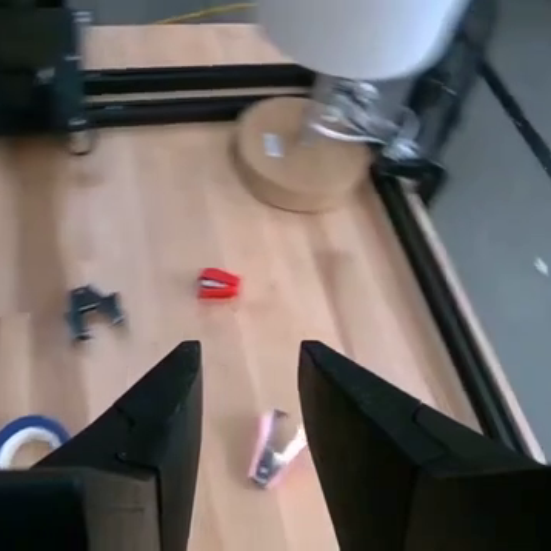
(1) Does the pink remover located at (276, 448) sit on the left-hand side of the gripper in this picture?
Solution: No.
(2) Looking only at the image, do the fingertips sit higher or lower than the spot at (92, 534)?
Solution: Higher.
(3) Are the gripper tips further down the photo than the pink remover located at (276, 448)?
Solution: No.
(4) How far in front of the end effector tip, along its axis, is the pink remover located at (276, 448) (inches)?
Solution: 8.9 inches.
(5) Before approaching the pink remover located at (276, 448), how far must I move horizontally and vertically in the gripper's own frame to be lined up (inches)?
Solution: Right by 1.7 inches, then down by 8.3 inches.
